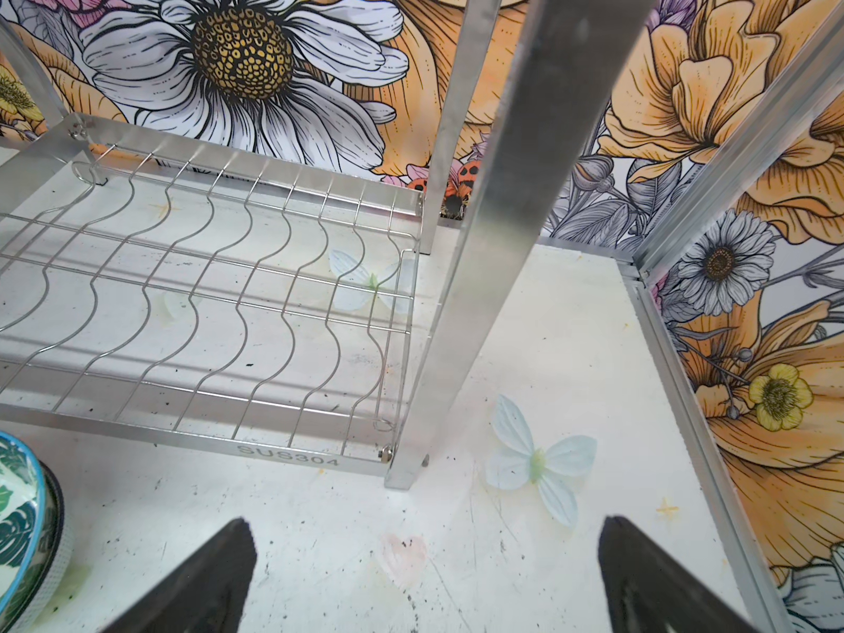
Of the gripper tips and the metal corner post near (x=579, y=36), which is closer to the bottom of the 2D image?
The gripper tips are nearer the bottom of the 2D image than the metal corner post near (x=579, y=36).
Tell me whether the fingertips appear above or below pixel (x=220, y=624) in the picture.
In the picture, the fingertips are above pixel (x=220, y=624).
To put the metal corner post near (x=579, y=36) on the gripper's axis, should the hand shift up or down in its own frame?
The gripper should go up.
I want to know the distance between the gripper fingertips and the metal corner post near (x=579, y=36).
Something like 11.0 cm.
